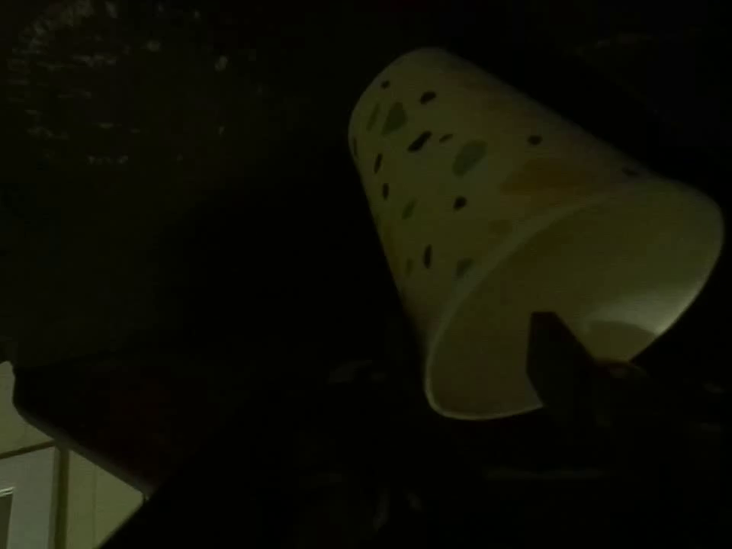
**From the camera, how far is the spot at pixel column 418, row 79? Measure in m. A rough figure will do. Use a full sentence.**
The distance between the camera and the spot at pixel column 418, row 79 comes out to 0.18 m.

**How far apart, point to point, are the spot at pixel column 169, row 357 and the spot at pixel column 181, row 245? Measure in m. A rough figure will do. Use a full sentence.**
A string stretched from the spot at pixel column 169, row 357 to the spot at pixel column 181, row 245 would measure 0.06 m.

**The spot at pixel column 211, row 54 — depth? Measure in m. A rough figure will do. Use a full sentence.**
The spot at pixel column 211, row 54 lies at roughly 0.18 m from the camera.

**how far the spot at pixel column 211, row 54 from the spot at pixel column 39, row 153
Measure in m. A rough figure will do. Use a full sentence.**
A straight line from the spot at pixel column 211, row 54 to the spot at pixel column 39, row 153 would be 0.07 m long.

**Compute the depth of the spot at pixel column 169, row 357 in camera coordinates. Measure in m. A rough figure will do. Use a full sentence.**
From where the picture was taken, the spot at pixel column 169, row 357 is about 0.26 m away.

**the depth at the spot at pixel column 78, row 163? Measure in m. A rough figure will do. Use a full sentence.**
The range from the camera to the spot at pixel column 78, row 163 is 0.19 m.

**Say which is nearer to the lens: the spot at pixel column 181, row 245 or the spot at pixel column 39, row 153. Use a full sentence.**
Of the spot at pixel column 181, row 245 and the spot at pixel column 39, row 153, nearest the camera position is the spot at pixel column 39, row 153.

